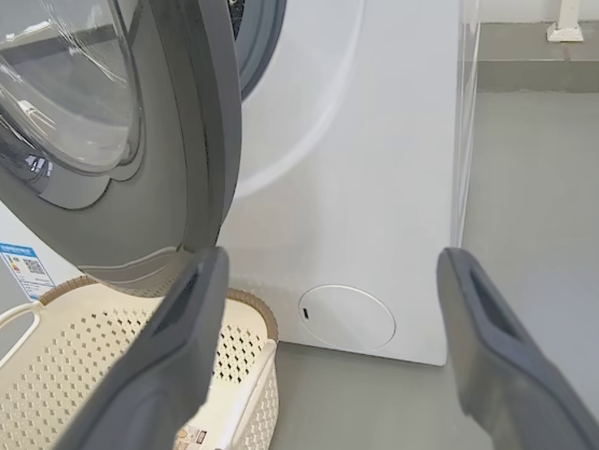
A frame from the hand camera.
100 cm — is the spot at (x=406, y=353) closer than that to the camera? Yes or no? yes
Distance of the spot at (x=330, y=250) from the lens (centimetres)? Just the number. 49.9
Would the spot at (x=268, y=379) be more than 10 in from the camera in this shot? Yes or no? yes
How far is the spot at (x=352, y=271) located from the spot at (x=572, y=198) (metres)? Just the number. 0.443
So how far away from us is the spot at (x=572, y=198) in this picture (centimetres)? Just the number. 76.4
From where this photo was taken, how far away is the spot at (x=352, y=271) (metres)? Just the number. 0.507
